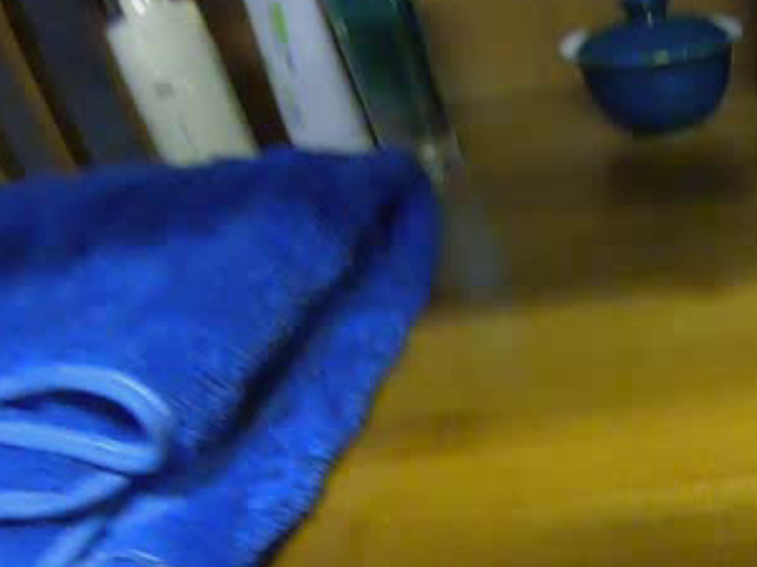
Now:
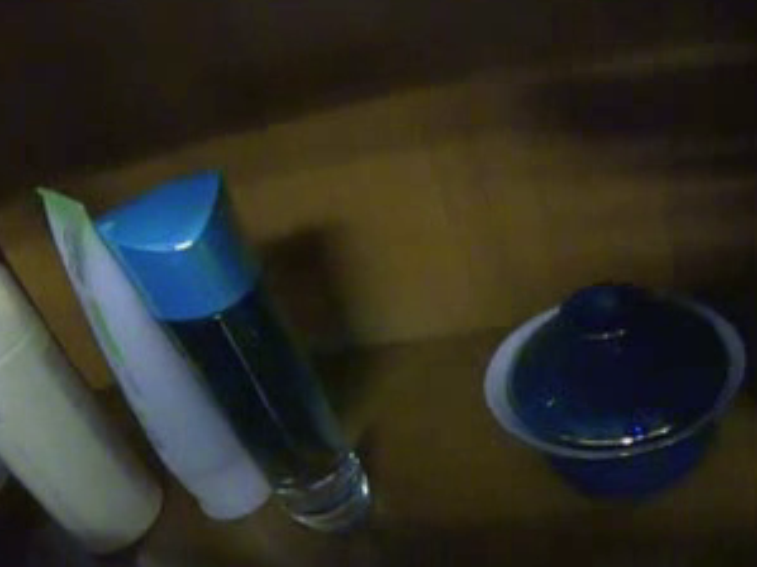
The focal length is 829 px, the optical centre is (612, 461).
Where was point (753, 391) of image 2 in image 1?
[755, 72]
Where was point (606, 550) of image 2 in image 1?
[651, 161]
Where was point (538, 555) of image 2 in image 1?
[599, 169]
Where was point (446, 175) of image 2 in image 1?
out of view
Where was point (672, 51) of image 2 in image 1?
out of view
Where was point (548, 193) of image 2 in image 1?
out of view
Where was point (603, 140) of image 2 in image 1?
out of view
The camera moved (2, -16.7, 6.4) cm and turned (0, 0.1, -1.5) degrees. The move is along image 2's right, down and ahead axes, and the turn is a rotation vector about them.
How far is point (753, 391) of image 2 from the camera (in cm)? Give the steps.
In image 1: (755, 72)
Lens distortion: too large to triangulate
Depth by eye ≈ 28.8 cm
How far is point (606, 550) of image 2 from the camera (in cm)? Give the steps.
In image 1: (651, 161)
Lens distortion: too large to triangulate
Depth by eye ≈ 24.7 cm
